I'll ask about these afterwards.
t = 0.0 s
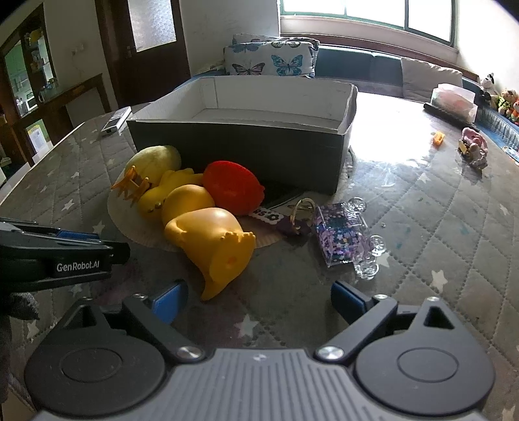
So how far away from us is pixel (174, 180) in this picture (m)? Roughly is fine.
In this image, the depth of pixel (174, 180) is roughly 0.2 metres.
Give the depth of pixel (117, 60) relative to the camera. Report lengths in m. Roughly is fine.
Along the camera's viewing axis, pixel (117, 60) is 1.7 metres out.
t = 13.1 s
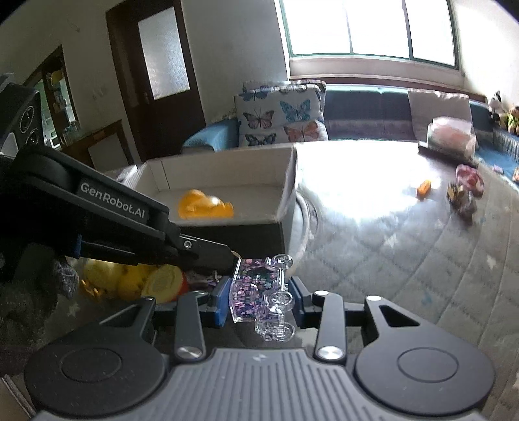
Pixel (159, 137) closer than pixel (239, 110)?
No
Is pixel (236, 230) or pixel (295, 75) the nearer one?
When pixel (236, 230) and pixel (295, 75) are compared by distance to the camera, the closer is pixel (236, 230).
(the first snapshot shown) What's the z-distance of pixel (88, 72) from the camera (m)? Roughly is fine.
The distance from the camera to pixel (88, 72) is 1.6 metres.
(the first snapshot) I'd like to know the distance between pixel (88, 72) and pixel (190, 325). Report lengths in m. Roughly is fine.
A string stretched from pixel (88, 72) to pixel (190, 325) would measure 2.8 metres.
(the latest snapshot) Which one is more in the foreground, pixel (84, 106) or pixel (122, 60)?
Comparing pixel (84, 106) and pixel (122, 60), the smaller distance from the camera belongs to pixel (122, 60).
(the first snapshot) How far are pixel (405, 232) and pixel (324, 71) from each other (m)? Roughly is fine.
The vector from pixel (405, 232) to pixel (324, 71) has a length of 1.8 metres.
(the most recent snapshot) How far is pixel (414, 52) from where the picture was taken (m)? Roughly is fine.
From where the picture was taken, pixel (414, 52) is about 1.7 metres away.
